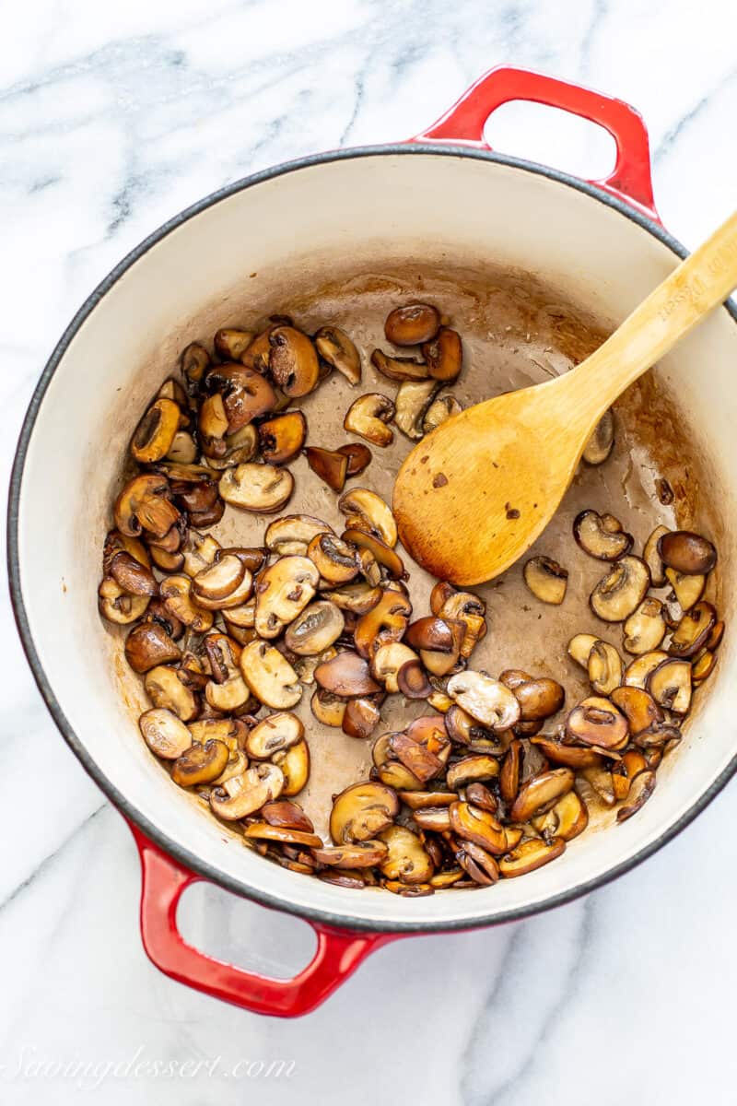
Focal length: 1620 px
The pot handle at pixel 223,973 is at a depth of 534 millimeters.
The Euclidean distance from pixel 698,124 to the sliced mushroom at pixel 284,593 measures 250 millimeters.
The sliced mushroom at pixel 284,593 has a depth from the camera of 619 millimeters.
